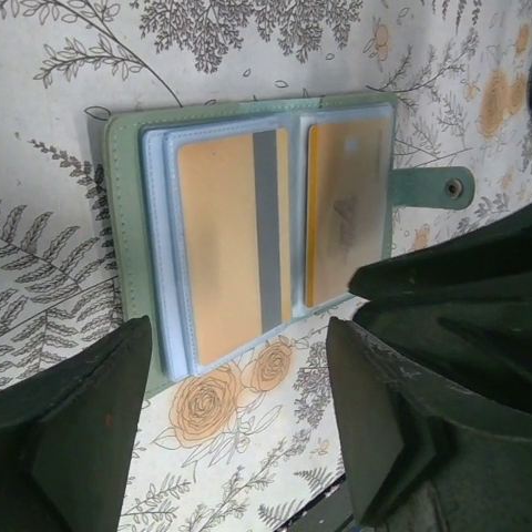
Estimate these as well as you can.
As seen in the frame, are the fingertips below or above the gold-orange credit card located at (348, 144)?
below
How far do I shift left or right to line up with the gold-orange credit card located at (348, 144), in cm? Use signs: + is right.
+4.7
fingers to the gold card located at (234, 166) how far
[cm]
6.1
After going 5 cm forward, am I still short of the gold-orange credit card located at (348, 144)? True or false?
true
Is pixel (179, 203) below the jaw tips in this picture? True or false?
false
